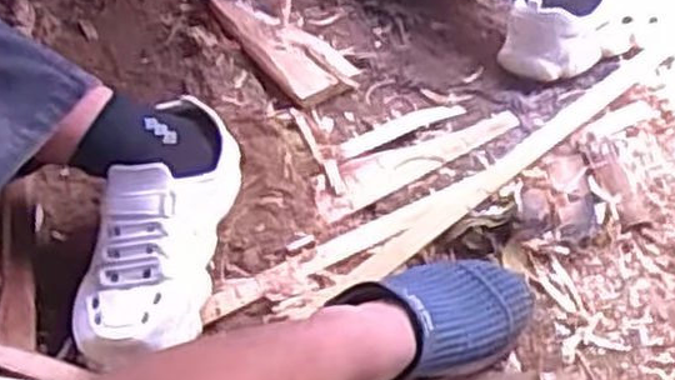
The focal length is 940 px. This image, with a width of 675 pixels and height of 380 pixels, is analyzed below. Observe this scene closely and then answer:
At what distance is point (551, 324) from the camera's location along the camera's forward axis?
854 millimetres

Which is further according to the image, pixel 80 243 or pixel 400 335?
pixel 80 243

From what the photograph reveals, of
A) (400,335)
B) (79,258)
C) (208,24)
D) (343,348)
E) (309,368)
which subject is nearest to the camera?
(309,368)

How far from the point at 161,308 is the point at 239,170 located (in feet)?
0.655

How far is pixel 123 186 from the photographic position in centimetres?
80.8

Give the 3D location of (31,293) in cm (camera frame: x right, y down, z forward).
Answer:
(-25.9, 8.9, 82.2)

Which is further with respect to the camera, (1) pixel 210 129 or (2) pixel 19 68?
(1) pixel 210 129

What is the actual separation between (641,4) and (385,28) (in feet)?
1.066

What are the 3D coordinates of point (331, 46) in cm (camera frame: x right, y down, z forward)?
(-0.5, -16.2, 107.6)

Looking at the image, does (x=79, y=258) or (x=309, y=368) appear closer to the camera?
(x=309, y=368)

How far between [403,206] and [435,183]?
0.048 meters

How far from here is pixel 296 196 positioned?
0.932 meters

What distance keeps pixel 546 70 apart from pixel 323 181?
29.5cm

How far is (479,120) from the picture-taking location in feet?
3.368

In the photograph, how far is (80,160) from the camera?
32.24 inches

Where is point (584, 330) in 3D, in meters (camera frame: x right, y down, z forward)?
(0.229, 0.130, 0.854)

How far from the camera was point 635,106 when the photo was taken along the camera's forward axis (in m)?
1.043

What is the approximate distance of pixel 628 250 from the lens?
91.3 centimetres

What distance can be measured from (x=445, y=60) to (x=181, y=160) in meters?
0.390

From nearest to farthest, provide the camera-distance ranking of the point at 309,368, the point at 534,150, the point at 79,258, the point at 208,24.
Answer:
the point at 309,368 < the point at 79,258 < the point at 534,150 < the point at 208,24

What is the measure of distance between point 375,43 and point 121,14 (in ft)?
0.947

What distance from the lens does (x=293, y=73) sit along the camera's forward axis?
3.342 ft

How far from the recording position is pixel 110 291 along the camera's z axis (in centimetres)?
78.7
